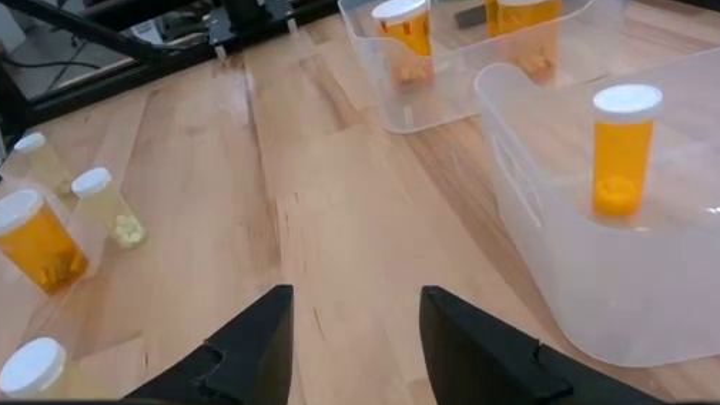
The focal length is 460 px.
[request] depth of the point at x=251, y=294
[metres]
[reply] Approximately 0.271 m.
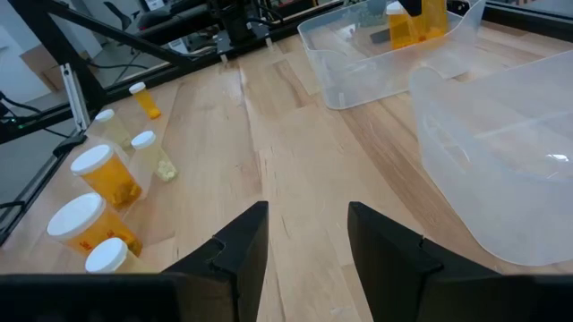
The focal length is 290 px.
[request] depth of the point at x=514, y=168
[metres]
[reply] Approximately 0.224 m.
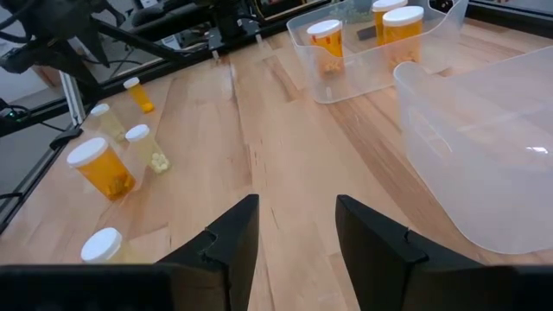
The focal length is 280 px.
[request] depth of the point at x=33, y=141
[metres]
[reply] Approximately 0.591 m.
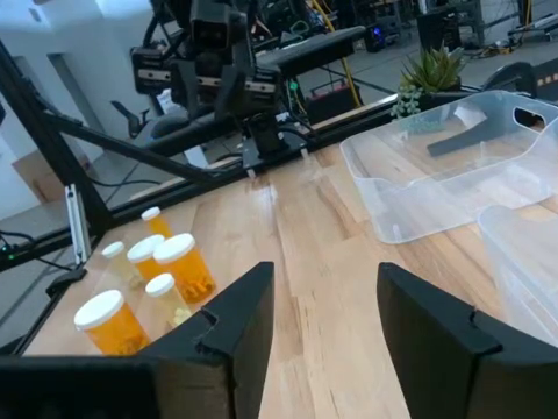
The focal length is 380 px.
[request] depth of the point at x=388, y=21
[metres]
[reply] Approximately 4.654 m.
